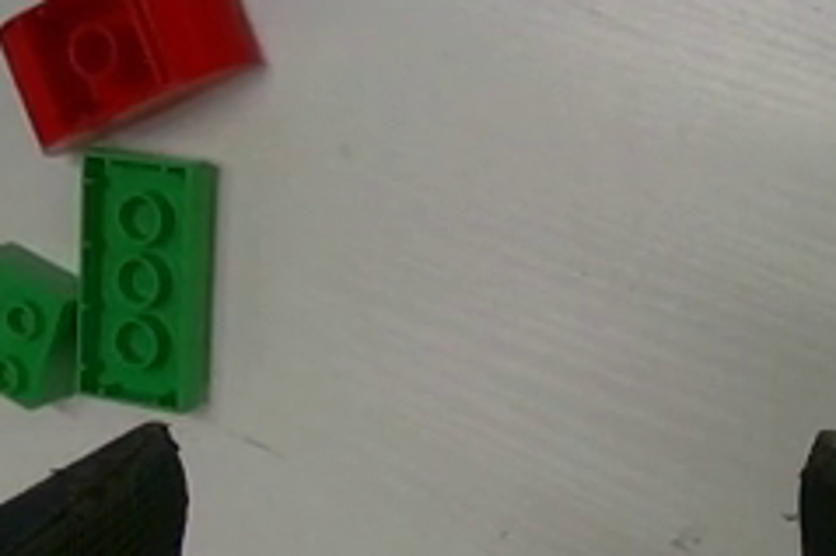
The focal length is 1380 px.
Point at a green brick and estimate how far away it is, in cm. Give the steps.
Pixel: (145, 208)
Endpoints: (141, 402), (150, 158)
Span in pixels = √((150 - 141)² + (402 - 158)²) = 244 px
Physical span ≈ 6.4 cm
Depth = focal length × physical span / span in pixels = 1380 × 6.4 / 244 = 36.2 cm
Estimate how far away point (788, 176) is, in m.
0.305
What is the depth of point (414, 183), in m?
0.331
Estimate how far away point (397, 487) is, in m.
0.346
